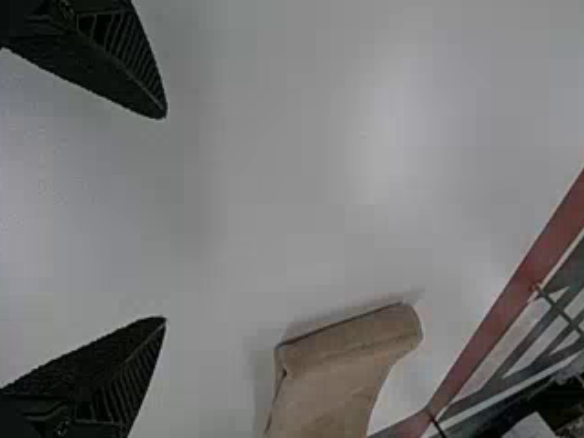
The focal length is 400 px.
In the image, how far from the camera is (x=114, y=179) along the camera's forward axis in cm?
22.9

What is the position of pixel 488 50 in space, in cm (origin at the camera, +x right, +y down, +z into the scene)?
(13.7, -11.8, 26.3)

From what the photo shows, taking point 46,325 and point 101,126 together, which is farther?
point 46,325

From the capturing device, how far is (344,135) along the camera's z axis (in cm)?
26.9

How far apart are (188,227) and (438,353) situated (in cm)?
55.6

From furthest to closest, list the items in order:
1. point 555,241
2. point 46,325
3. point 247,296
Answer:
point 555,241 > point 247,296 > point 46,325

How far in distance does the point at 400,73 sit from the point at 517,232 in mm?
327

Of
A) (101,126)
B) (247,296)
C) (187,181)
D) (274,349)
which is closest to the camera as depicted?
(101,126)

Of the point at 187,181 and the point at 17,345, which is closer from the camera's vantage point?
the point at 187,181

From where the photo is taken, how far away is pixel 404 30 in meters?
0.23

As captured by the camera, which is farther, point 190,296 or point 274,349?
point 274,349

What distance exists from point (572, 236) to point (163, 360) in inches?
129.68

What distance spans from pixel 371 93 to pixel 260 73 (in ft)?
0.26

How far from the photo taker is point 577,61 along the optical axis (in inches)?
11.96

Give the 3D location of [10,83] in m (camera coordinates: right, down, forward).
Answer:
(-0.123, -0.059, 0.181)

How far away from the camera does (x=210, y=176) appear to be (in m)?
0.25

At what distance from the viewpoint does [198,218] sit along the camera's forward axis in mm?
270

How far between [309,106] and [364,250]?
0.17 m

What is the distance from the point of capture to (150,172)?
0.23m

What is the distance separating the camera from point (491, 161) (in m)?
0.35

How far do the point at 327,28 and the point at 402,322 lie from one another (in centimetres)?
34.6

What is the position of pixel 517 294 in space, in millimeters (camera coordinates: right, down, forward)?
(1890, 637, 3165)

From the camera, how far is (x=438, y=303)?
1.726 ft
